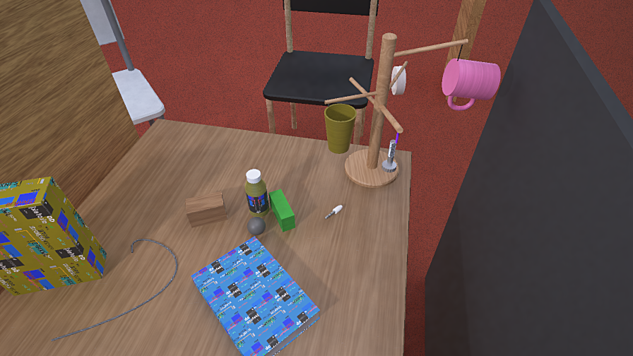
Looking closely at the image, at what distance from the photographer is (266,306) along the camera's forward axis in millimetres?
646

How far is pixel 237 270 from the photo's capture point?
69.8 cm

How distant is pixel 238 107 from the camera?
2.25 metres

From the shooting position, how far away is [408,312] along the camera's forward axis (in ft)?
4.31

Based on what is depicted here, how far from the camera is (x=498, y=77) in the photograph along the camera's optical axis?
69.4 centimetres

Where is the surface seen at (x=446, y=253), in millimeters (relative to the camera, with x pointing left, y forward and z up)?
(-395, 1108, -228)

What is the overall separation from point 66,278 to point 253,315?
1.230 feet

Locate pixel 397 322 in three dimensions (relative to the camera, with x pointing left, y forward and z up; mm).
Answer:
(-145, 657, -259)

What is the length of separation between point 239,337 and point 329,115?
455 mm

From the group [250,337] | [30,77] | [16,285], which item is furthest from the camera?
[30,77]

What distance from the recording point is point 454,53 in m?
2.23

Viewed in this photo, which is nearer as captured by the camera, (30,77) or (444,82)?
(444,82)

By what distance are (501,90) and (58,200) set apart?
89.7cm

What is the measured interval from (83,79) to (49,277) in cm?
52.3

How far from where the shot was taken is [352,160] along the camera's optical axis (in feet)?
3.11

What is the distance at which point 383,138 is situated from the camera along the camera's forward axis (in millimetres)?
2030

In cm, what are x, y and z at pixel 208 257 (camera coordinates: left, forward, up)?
(22.4, 75.5, -16.4)

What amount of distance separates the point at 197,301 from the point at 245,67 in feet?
7.22

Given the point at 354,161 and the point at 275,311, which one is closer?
the point at 275,311

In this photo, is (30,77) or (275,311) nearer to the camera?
(275,311)

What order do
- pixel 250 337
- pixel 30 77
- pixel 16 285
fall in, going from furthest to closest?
1. pixel 30 77
2. pixel 16 285
3. pixel 250 337

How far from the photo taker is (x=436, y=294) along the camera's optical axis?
115.9cm

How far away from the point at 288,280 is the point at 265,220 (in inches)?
7.28
